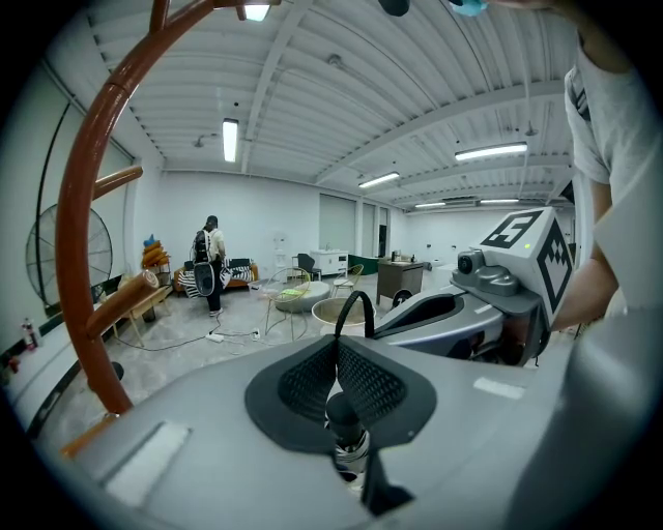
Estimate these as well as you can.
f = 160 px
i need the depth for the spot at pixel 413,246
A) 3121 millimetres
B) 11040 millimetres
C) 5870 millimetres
C
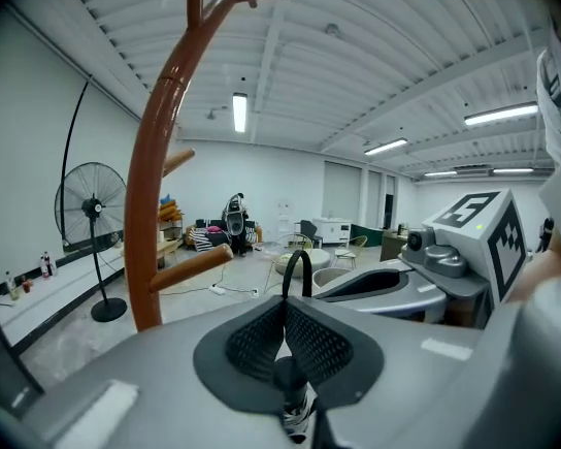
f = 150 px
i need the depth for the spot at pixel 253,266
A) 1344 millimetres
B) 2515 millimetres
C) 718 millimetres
B
